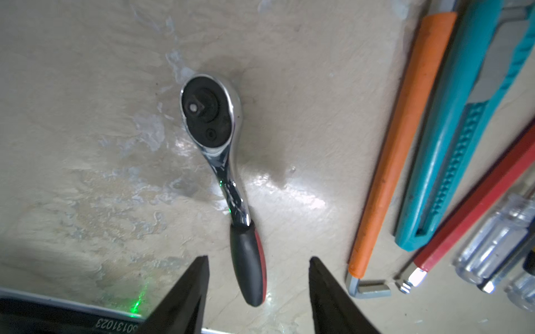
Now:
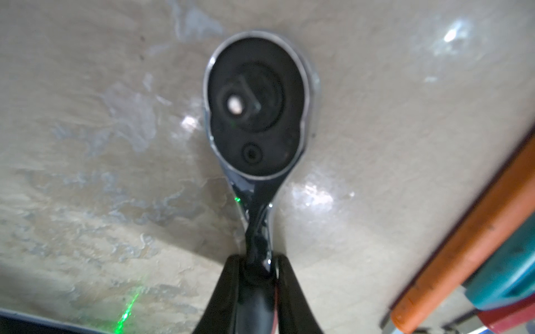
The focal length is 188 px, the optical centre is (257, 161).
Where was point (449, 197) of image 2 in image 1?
[359, 165]
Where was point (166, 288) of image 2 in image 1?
[173, 260]
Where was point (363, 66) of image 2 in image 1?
[282, 89]
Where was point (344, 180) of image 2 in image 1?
[287, 159]
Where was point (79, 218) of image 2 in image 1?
[111, 203]
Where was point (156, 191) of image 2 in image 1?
[165, 177]
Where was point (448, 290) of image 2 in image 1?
[375, 234]
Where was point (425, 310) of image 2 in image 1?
[366, 254]
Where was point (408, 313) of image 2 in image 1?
[356, 260]
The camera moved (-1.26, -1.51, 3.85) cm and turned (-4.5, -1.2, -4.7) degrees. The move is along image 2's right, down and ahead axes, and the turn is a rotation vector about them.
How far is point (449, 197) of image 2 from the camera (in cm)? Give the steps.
In image 1: (359, 165)
Lens distortion: small
Corrected for the turn = (359, 165) rotated by (4.5, 1.2, 4.7) degrees = (364, 159)
Disparity in x = 364 - 449 = -85 px
Pixels from centre = 364 - 257 = 107 px
Depth = (focal length * move right - pixels from centre * move ahead) / disparity = (188 * (-1.26) - 107 * 3.85) / (-85) = (-236.88 - 411.95) / (-85) = -648.83 / (-85) = 7.6 cm
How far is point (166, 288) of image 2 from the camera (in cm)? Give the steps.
In image 1: (173, 260)
Lens distortion: small, but non-square pixels can throw off triangulation
Estimated depth ~ 10.6 cm
